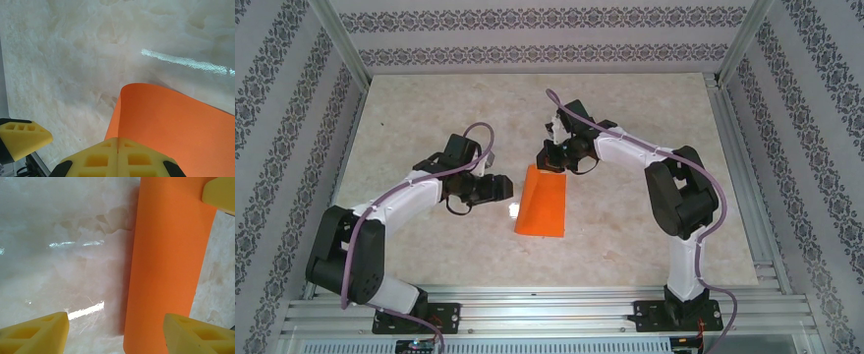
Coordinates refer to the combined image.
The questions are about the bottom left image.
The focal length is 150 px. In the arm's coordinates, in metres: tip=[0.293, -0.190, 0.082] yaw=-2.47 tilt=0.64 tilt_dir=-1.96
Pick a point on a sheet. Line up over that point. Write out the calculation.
Sheet: pixel (169, 269)
Spot straight below the gripper: (79, 290)
Offset right in the picture ≈ 0.063 m
Offset up in the picture ≈ 0.026 m
Picture right, in the arm's axes = (cos(yaw), sin(yaw)) = (cos(-2.47), sin(-2.47)) = (-0.783, -0.622)
Picture up, in the arm's axes = (-sin(yaw), cos(yaw)) = (0.622, -0.783)
Move = offset right × picture right + offset up × picture up = 0.063 × (-0.783, -0.622) + 0.026 × (0.622, -0.783) = (-0.033, -0.060) m
Target = tip + move = (0.293, -0.190) + (-0.033, -0.060) = (0.260, -0.250) m
Distance to move = √((-0.033)² + (-0.060)²) = 0.068 m
Lined up already (within 0.02 m)? 0.068 ≥ 0.02, so no
